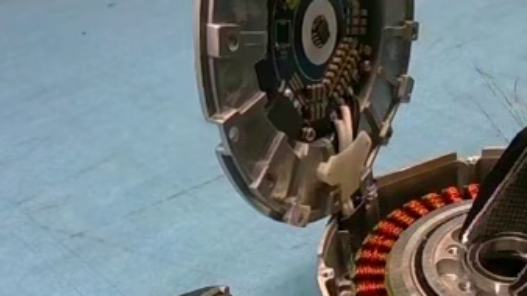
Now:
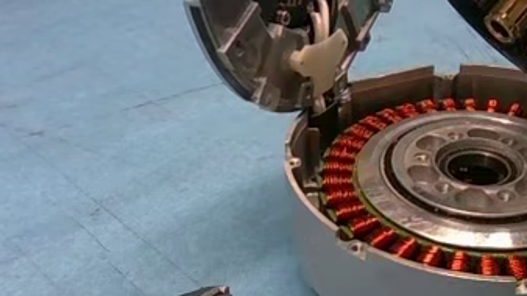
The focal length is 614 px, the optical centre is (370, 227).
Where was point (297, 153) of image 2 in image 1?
[329, 262]
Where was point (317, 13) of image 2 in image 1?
[340, 120]
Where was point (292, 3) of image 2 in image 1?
[316, 117]
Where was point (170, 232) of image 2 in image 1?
out of view
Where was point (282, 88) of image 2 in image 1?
[312, 199]
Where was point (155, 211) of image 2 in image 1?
out of view
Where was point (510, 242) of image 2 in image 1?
out of view
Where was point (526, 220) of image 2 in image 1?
out of view
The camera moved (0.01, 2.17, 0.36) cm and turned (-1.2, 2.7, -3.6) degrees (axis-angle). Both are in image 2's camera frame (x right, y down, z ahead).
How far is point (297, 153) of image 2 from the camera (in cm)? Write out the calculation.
In image 1: (329, 262)
Lens distortion: small
Corrected for the turn = (329, 262) rotated by (1.2, -2.7, 3.6) degrees = (298, 246)
Disparity in y = 246 - 153 = 93 px
Pixels from centre = 246 - 227 = 19 px
Depth = (focal length × move down - pixels from centre × move ahead) / disparity = (614 × 2.17 - 19 × 0.36) / 93 = (1332.38 - 6.84) / 93 = 1325.54 / 93 = 14.3 cm
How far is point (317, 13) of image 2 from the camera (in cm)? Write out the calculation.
In image 1: (340, 120)
Lens distortion: small
Corrected for the turn = (340, 120) rotated by (1.2, -2.7, 3.6) degrees = (318, 104)
Disparity in y = 104 - 13 = 91 px
Pixels from centre = 104 - 227 = -123 px
Depth = (focal length × move down - pixels from centre × move ahead) / disparity = (614 × 2.17 - (-123) × 0.36) / 91 = (1332.38 - (-44.28)) / 91 = 1376.66 / 91 = 15.1 cm
